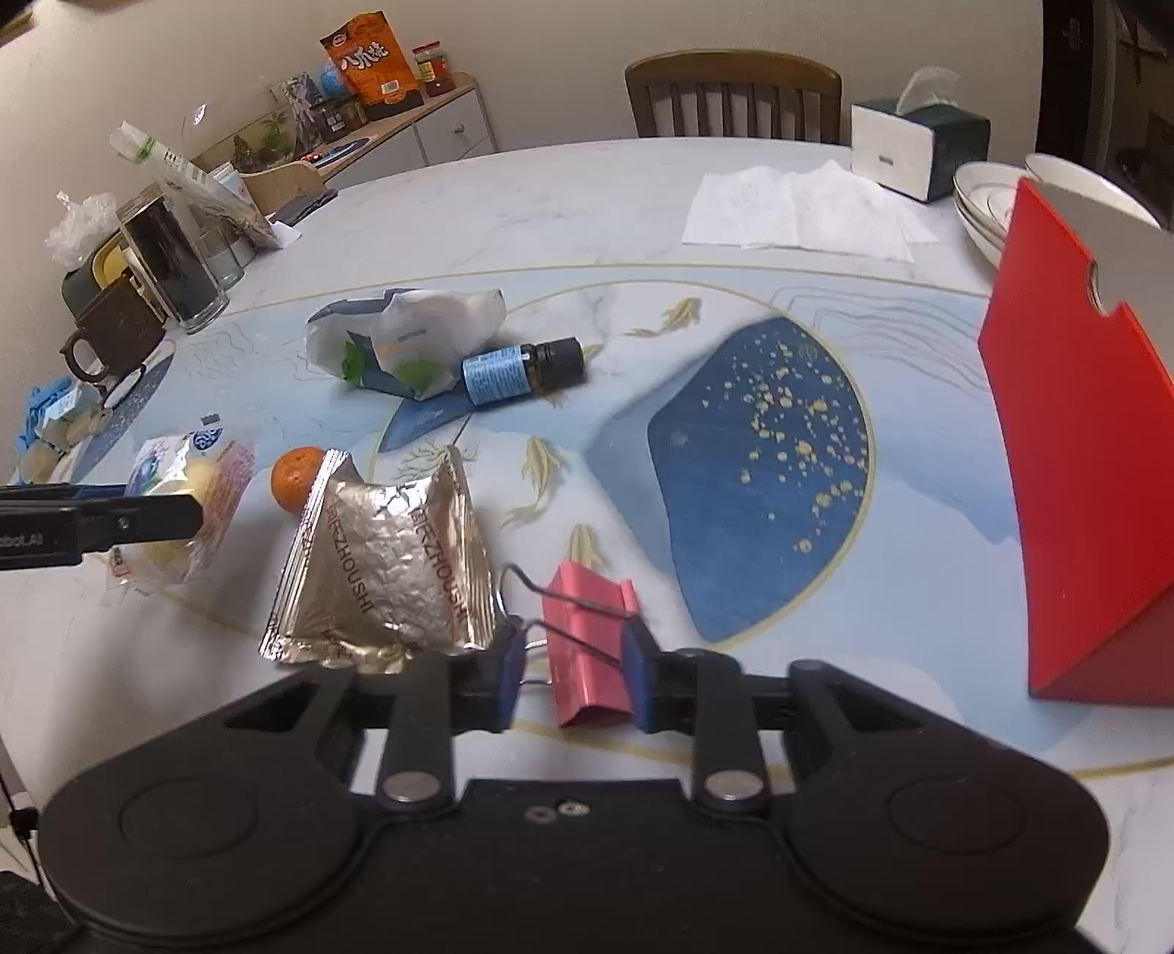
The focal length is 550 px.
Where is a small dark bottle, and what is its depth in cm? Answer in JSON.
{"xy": [519, 369], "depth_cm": 26.7}
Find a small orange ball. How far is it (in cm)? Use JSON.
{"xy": [295, 472], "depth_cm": 24.5}
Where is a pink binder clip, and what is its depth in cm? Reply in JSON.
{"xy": [588, 687], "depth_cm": 15.5}
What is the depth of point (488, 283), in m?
0.369
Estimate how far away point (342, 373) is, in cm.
31.3
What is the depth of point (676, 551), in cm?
21.1
